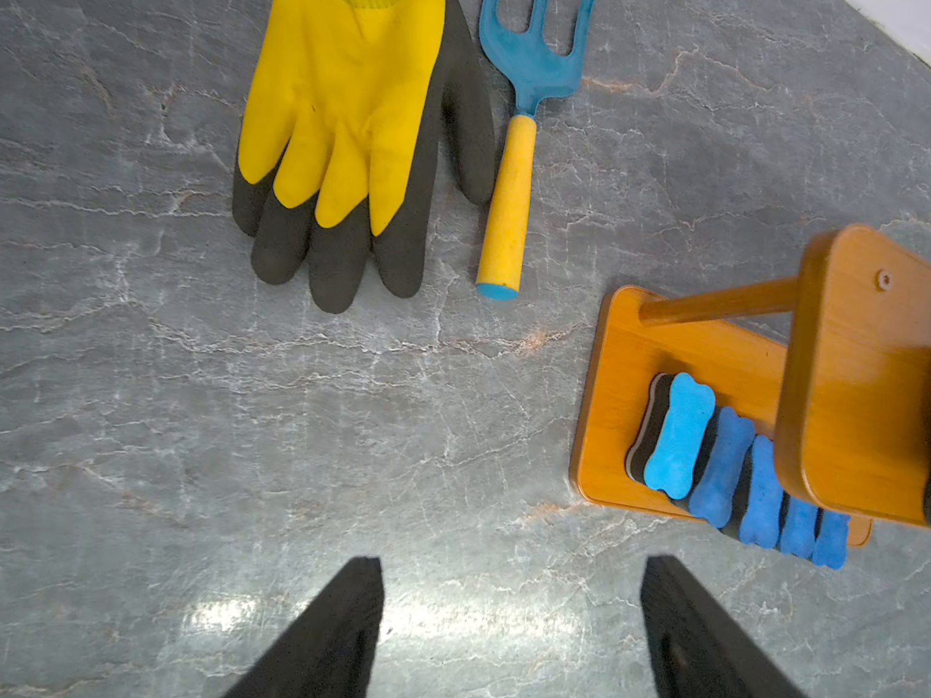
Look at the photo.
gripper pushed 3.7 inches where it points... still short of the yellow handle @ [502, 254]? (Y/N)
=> Y
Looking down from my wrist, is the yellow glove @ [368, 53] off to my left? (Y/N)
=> Y
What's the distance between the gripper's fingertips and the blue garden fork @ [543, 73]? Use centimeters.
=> 26.2
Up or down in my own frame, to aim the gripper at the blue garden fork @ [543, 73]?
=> up
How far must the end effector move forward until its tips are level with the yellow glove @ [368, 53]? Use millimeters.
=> 195
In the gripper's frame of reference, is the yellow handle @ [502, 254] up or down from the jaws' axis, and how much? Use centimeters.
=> 2.7 up
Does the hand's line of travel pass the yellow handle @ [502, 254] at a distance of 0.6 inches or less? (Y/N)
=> N
